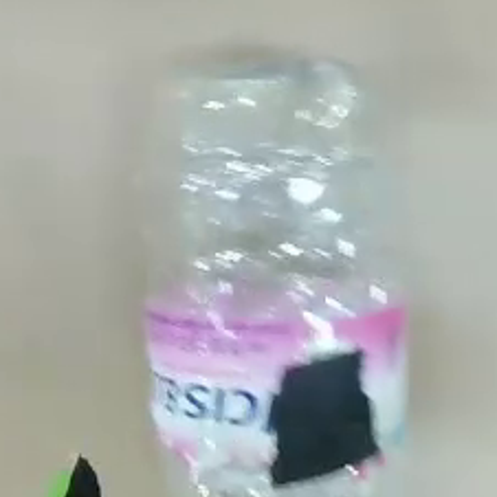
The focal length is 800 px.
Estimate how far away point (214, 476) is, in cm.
16.3
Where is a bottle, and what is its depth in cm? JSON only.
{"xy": [275, 315], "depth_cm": 15.4}
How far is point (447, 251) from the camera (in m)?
0.20
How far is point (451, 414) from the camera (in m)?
0.21
